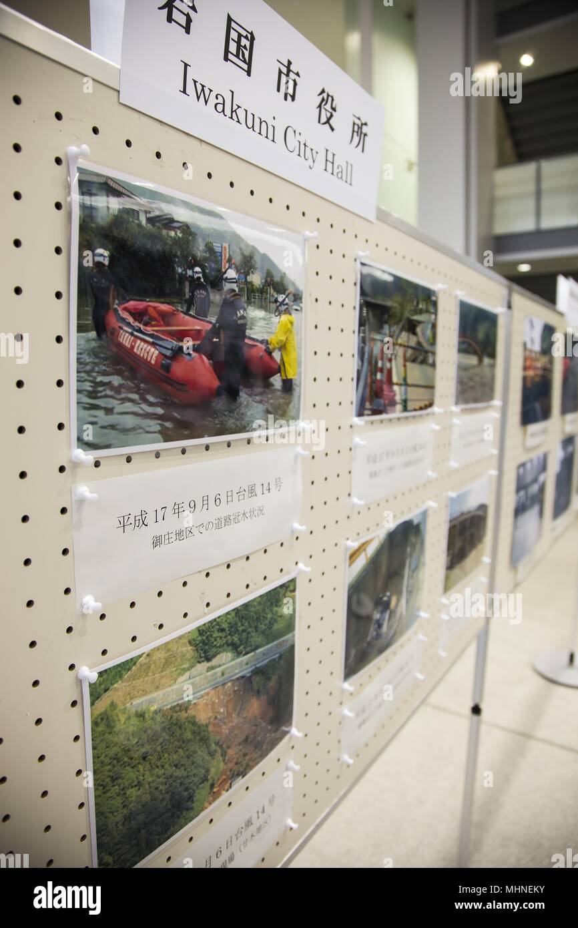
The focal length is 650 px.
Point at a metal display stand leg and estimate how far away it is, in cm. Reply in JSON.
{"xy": [485, 632], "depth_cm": 139.7}
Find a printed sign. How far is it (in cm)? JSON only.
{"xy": [180, 521], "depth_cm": 56.0}
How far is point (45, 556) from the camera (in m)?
0.47
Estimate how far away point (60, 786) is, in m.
0.50
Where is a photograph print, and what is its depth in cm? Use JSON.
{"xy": [180, 318], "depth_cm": 53.2}
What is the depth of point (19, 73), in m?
0.42
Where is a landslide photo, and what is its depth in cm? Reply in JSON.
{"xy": [187, 723], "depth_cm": 60.3}
